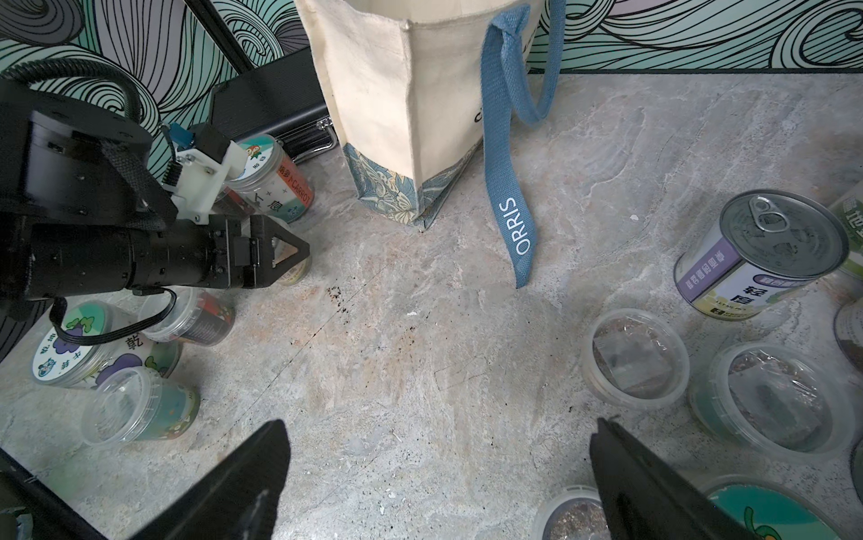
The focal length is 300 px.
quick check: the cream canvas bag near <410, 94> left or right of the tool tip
Left.

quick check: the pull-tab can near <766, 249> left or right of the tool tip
Right.

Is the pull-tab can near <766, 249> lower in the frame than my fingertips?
No.

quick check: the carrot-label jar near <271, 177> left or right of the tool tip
Left.

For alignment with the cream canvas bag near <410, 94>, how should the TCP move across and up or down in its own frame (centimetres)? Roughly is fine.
You'd move 3 centimetres to the left and 10 centimetres up.

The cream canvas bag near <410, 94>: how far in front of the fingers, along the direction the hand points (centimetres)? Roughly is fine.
22 centimetres.

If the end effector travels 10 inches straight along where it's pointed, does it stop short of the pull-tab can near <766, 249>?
no

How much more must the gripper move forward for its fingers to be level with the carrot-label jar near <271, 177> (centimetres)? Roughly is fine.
Looks like 35 centimetres.

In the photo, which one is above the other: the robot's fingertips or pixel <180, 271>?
Pixel <180, 271> appears above the robot's fingertips in the photo.

